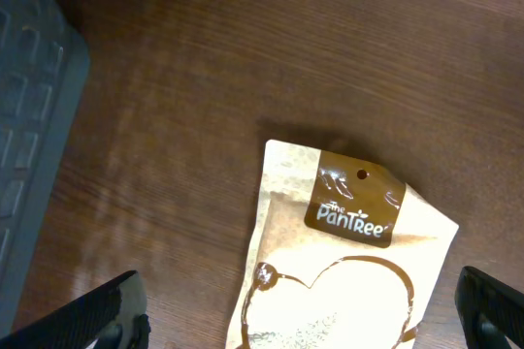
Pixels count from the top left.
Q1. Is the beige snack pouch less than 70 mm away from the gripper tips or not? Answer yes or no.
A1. No

